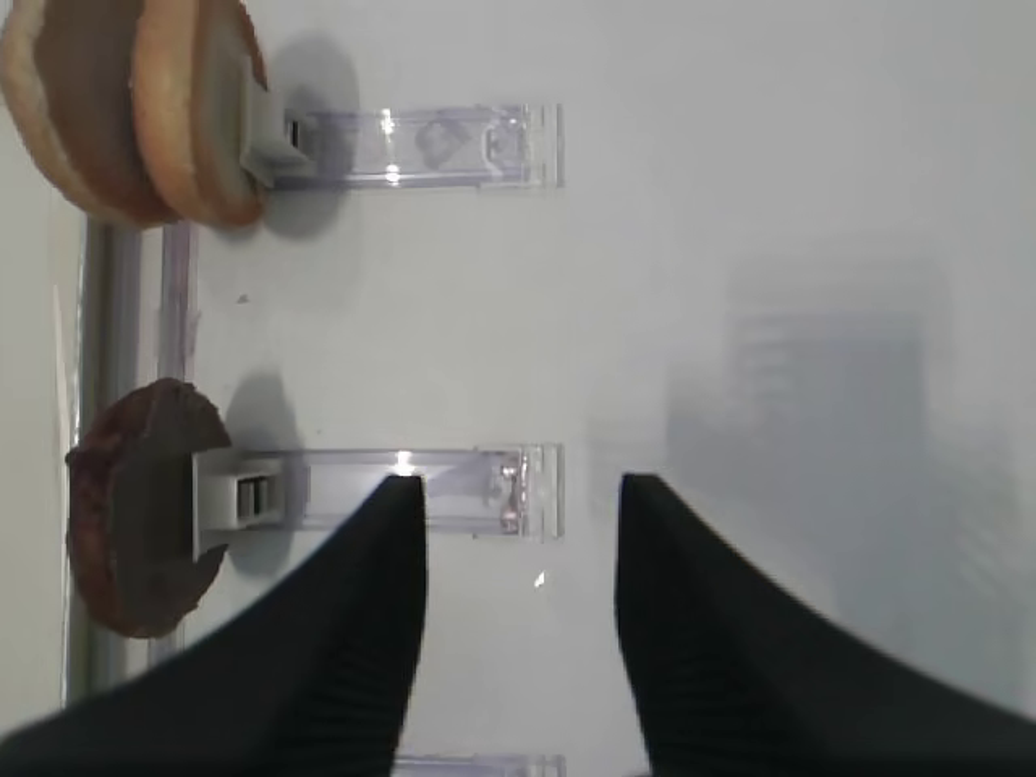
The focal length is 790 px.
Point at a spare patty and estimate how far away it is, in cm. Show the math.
Location: (138, 510)
Endpoints: (148, 386), (148, 638)
Apparent size = 638 - 386 = 252 px
Actual size ≈ 8.7 cm
Depth = focal length × actual size / apparent size = 790 × 8.7 / 252 = 27.3 cm
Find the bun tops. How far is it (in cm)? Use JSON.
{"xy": [154, 106], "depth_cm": 26.0}
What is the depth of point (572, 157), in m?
0.34
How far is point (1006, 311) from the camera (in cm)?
31.4
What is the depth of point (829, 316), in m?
0.32
